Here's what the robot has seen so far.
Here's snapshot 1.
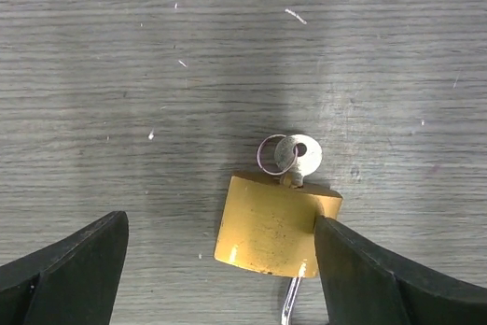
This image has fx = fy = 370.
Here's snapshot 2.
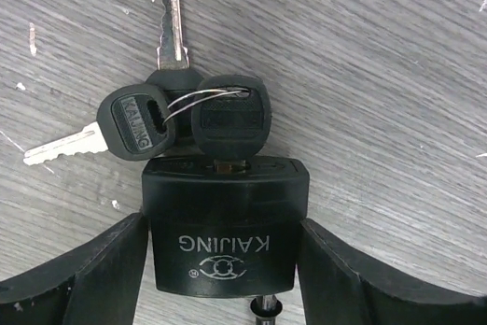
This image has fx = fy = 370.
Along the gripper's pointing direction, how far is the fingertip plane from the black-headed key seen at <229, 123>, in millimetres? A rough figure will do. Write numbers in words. eight millimetres
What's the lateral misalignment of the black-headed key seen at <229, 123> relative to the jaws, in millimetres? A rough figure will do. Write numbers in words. right: four millimetres
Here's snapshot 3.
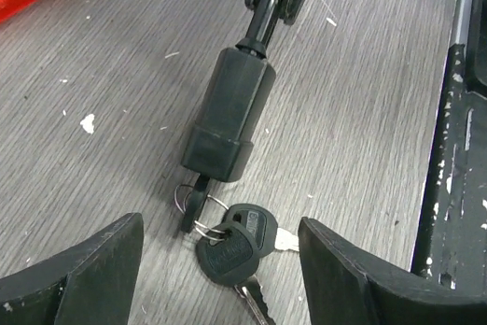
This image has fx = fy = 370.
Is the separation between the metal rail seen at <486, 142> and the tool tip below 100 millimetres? no
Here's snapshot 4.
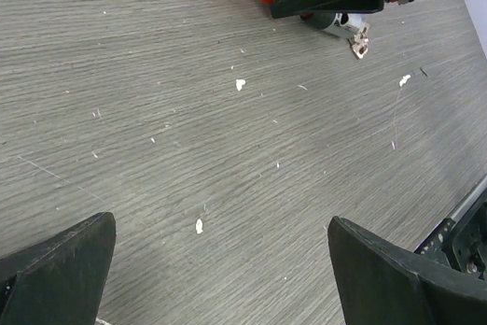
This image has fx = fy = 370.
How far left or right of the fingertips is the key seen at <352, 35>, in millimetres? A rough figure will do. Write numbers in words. right: one hundred eighteen millimetres
